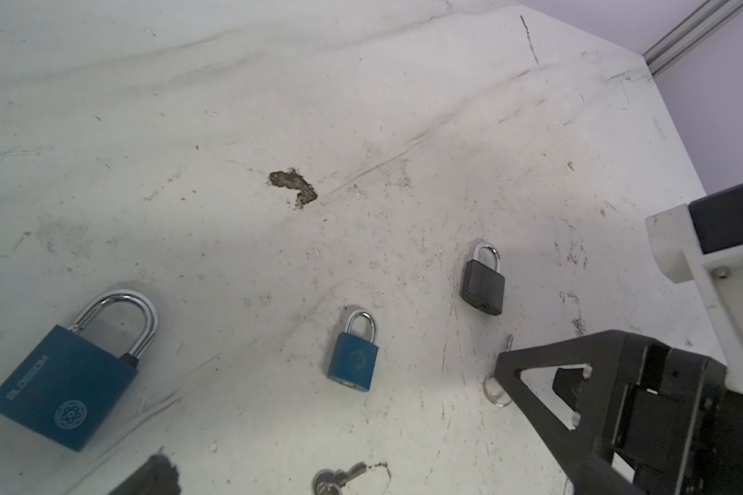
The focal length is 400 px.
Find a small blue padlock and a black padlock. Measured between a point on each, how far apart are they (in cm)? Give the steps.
Small blue padlock: at (353, 357), depth ~ 22.3 cm
Black padlock: at (483, 281), depth ~ 28.7 cm
Gap in the image plane ~ 9.6 cm
Depth gap = 28.7 - 22.3 = 6.4 cm
Total distance = sqrt(gap in the image plane**2 + depth gap**2) = sqrt(9.6**2 + 6.4**2) = 11.5 cm
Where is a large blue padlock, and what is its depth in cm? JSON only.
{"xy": [62, 391], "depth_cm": 16.0}
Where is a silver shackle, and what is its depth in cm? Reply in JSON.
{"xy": [117, 295], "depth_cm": 18.6}
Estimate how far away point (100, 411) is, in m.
0.164
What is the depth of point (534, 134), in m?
0.406
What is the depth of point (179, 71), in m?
0.251
